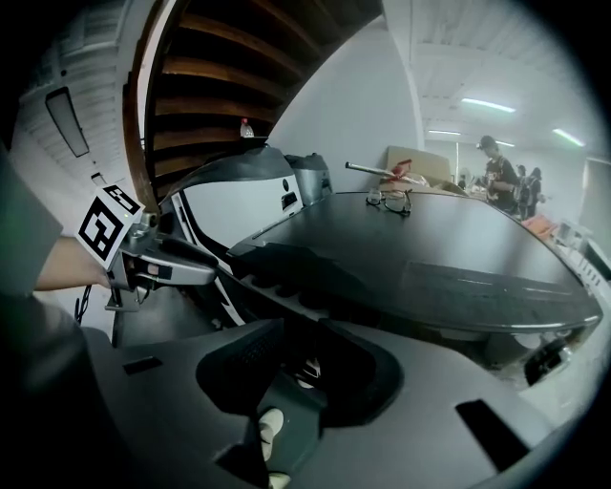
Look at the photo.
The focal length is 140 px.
Is the spot at pixel (403, 145) farther from the camera than the spot at pixel (193, 236)?
1) No
2) Yes
2)
In this image, which is closer: the spot at pixel (350, 202) or the spot at pixel (425, 276)?
1) the spot at pixel (425, 276)
2) the spot at pixel (350, 202)
1)
Could you work out the distance between the spot at pixel (425, 276) and the spot at pixel (367, 117)?
1) 63.1 in
2) 138.4 in
1)
Determine whether the spot at pixel (367, 117) or the spot at pixel (263, 177) is closer to the camera.
1) the spot at pixel (367, 117)
2) the spot at pixel (263, 177)
2)
Range to the spot at pixel (305, 253)?
1) 12.4 in
2) 24.2 in
3) 6.3 in
3)
The spot at pixel (305, 253) and the spot at pixel (263, 177): distance?
1) 4.0 in
2) 10.2 in
3) 16.4 in
4) 6.4 in
3)
